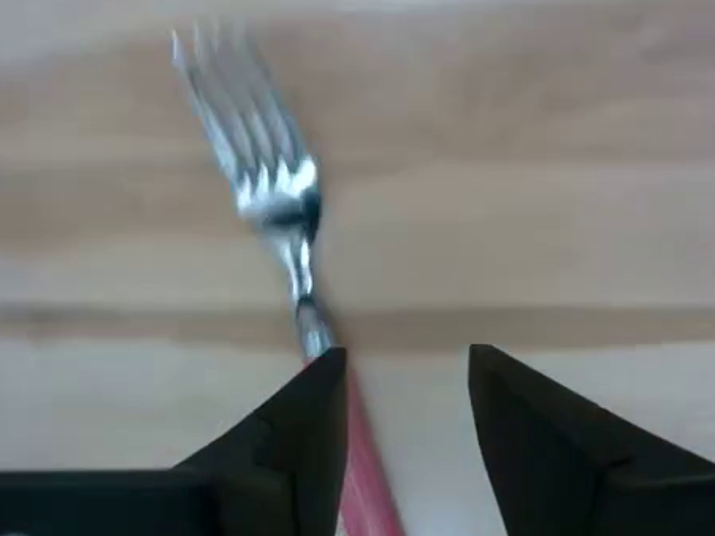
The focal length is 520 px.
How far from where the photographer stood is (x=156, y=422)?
185mm

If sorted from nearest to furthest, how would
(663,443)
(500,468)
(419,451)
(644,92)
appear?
(663,443) < (500,468) < (644,92) < (419,451)

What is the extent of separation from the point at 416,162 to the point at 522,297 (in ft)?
0.176

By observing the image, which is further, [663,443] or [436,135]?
[436,135]

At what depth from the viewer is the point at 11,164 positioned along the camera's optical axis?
0.166 metres

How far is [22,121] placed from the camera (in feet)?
0.533

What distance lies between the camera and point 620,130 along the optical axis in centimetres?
14.6

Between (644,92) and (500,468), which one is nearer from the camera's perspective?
(500,468)

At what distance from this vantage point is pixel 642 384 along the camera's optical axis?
0.539 feet

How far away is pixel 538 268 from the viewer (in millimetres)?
158

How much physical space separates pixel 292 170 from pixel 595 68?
0.091 meters

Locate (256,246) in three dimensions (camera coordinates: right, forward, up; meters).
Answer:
(-0.033, 0.165, 0.007)

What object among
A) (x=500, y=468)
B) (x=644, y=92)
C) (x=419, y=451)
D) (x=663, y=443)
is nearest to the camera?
(x=663, y=443)

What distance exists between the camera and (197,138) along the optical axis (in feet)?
0.520

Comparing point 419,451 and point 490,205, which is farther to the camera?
point 419,451

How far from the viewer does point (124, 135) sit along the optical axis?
0.527 feet

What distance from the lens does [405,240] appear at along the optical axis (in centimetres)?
16.0

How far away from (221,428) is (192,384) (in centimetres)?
1.9

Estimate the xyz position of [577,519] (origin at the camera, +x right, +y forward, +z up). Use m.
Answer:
(0.027, 0.062, -0.031)

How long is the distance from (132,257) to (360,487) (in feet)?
0.368

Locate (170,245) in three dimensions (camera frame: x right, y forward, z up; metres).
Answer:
(-0.061, 0.168, 0.007)

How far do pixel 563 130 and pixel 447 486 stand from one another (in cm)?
12.4

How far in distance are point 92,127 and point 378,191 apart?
0.091m
